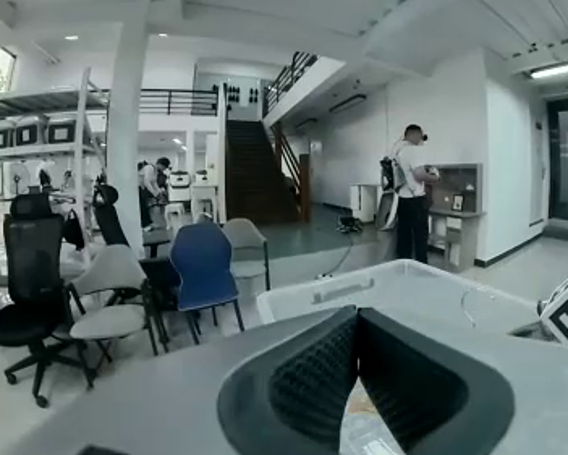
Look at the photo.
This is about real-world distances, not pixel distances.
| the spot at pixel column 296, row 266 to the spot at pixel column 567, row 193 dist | 4.99 metres. |
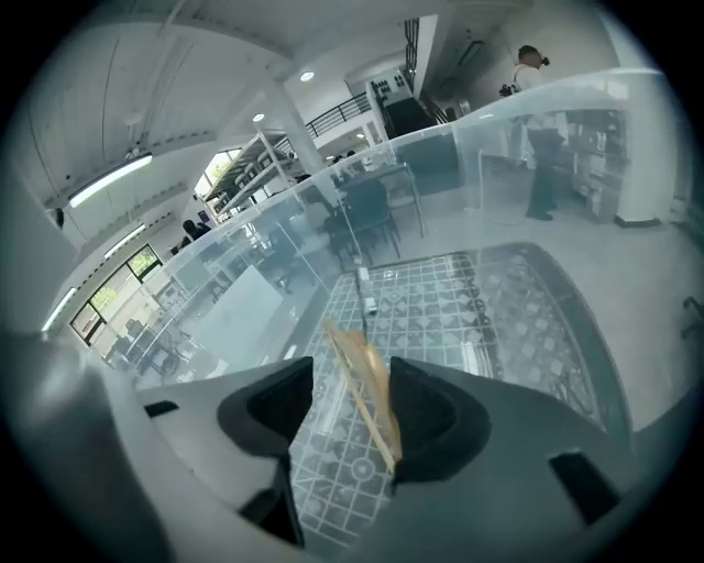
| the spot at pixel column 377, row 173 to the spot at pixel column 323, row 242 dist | 0.25 metres. |
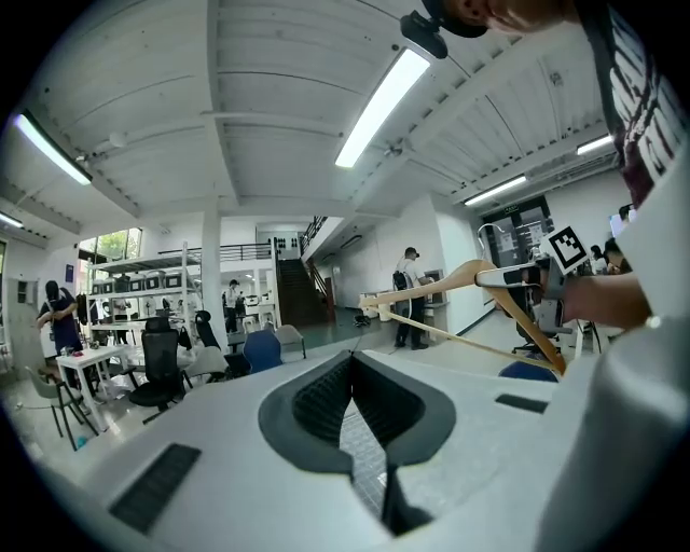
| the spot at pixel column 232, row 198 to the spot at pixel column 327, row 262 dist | 3.73 metres. |
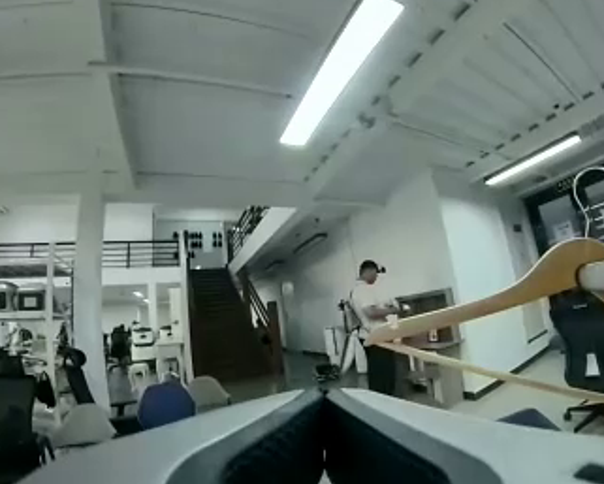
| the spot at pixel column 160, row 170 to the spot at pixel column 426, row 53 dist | 2.66 metres. |
